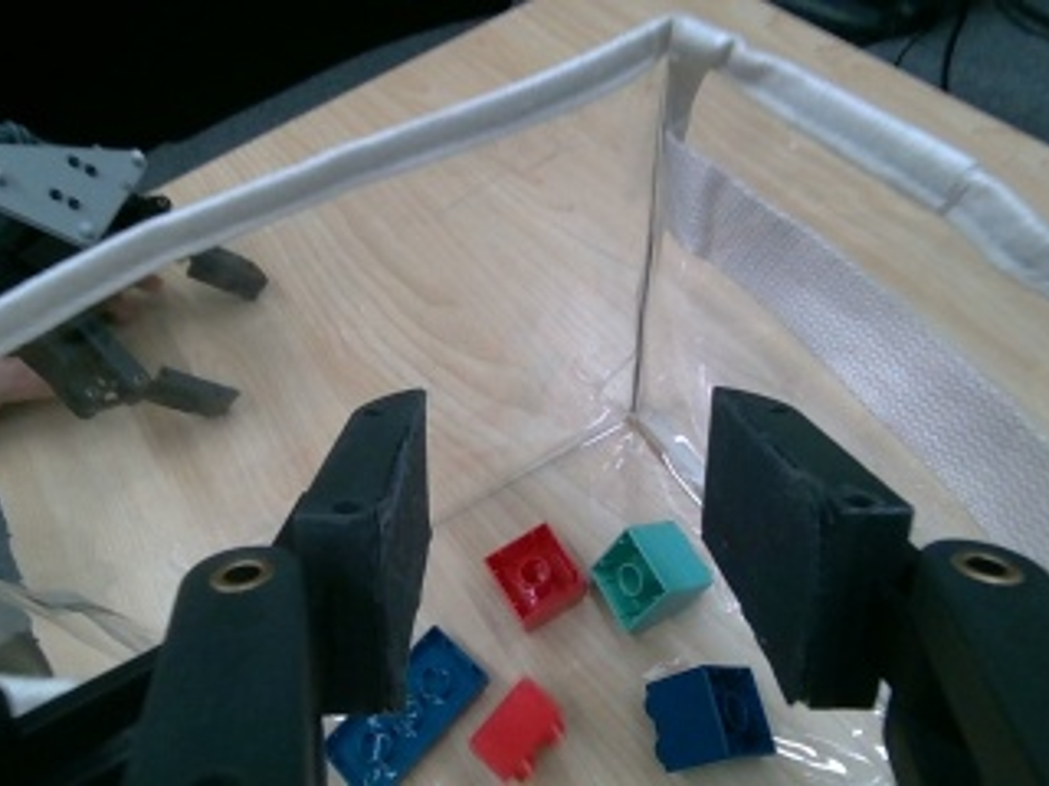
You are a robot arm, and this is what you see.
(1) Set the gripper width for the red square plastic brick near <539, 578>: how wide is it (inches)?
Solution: 1.2 inches
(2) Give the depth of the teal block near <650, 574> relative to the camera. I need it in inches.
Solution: 11.3 inches
